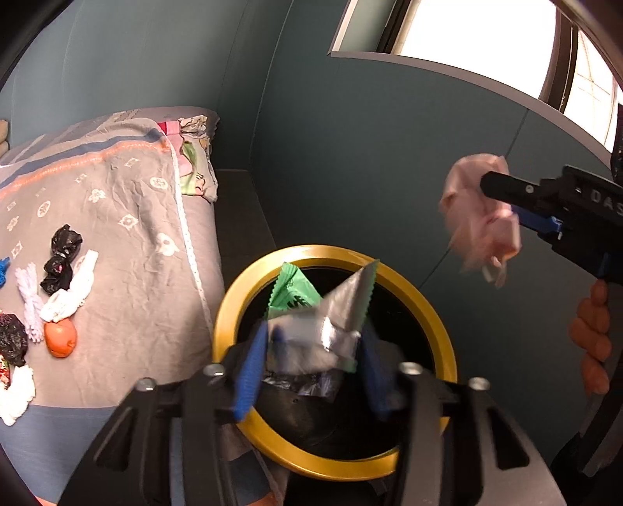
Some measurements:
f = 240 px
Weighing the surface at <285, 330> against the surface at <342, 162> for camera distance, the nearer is the surface at <285, 330>.
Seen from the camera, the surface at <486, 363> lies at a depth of 283 mm.
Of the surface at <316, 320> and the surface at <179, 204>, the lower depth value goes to the surface at <316, 320>.
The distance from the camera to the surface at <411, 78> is 345 mm.
